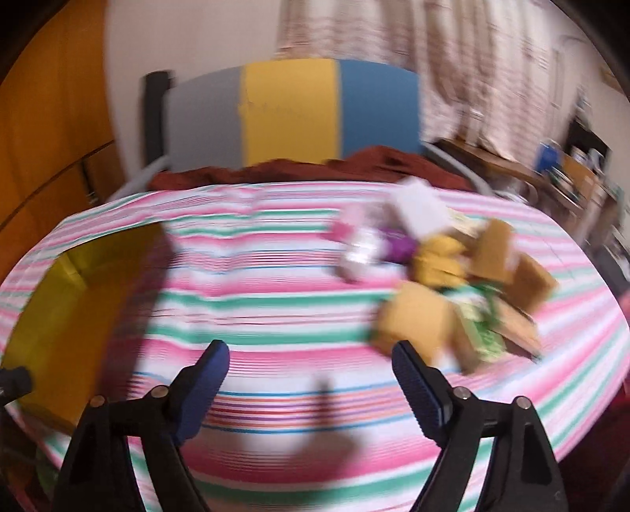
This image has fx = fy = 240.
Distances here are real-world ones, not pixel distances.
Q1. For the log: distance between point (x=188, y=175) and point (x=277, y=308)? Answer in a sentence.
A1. They're about 21.5 inches apart.

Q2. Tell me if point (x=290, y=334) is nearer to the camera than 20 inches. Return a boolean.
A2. true

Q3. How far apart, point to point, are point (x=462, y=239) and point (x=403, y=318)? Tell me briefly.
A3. Just about 6.7 inches.

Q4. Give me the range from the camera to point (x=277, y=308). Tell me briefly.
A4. Somewhere near 9.3 inches.

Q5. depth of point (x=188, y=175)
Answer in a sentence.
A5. It's about 22.5 inches away.

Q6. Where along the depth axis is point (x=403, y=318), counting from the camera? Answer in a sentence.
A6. That's 7.2 inches.

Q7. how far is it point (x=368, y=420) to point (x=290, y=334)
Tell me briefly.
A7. ~4.0 inches

